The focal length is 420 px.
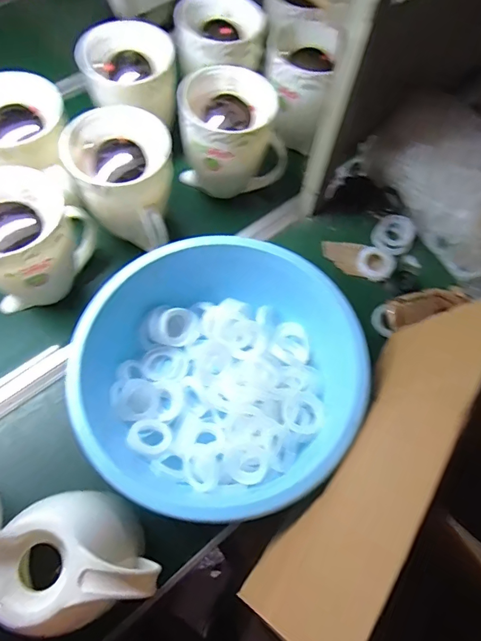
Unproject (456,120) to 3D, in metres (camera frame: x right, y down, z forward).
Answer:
(0.380, -0.353, 0.746)

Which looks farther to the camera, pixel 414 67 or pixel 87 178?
pixel 414 67

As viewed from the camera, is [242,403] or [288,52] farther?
[288,52]

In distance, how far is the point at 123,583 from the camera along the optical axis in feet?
1.37

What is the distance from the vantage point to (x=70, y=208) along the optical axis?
2.070ft

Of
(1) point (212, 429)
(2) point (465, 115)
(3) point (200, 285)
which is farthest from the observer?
(2) point (465, 115)

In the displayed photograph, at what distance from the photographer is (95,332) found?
0.56 meters

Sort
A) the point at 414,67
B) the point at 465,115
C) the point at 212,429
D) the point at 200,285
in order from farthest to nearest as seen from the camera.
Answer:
the point at 414,67 > the point at 465,115 > the point at 200,285 > the point at 212,429

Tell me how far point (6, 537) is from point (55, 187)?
0.42 m

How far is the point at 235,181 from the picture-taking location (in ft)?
2.57

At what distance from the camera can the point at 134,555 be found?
0.51 m

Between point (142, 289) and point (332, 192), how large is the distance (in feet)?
1.42

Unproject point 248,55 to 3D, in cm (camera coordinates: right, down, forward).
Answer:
(1.6, -51.3, 81.9)

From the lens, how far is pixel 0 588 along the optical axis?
389mm

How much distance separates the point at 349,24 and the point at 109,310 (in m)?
0.47

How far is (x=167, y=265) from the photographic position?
614 millimetres

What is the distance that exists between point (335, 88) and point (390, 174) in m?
0.24

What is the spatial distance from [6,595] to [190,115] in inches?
25.99

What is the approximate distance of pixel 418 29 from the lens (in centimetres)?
83.4

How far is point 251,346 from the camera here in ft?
2.10

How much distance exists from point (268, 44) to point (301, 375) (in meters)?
0.60

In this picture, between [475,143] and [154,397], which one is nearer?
[154,397]

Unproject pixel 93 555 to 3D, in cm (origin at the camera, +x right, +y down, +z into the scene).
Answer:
(-14.4, 23.1, 41.5)
